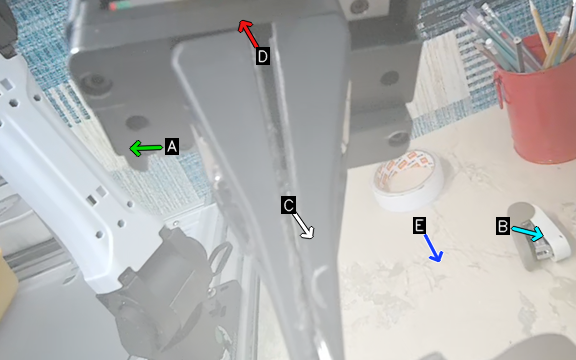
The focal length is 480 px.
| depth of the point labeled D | 13 cm |
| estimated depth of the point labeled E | 50 cm |
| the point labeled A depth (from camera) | 16 cm |
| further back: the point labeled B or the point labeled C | The point labeled B |
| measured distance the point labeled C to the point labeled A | 8 cm |
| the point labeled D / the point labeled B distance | 41 cm |
